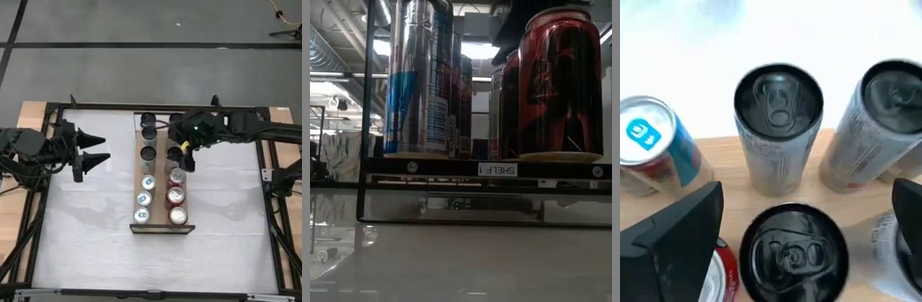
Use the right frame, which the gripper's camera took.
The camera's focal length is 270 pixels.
The actual distance between the point at (889,256) and the black-topped can at (795,251) is close to 4.9 centimeters.
From the camera's viewpoint, the closer of the point at (769,97) and the black-topped can at (795,251) is the black-topped can at (795,251).
Of the point at (791,49) and the point at (830,260), the one farther from the camera is the point at (791,49).
In camera coordinates, the point at (714,185) has a depth of 9.9 centimeters.
Looking through the camera, the point at (634,25) is about 46.3 centimeters away.
The z-distance from the camera to the point at (872,164) is 20.1 centimeters.
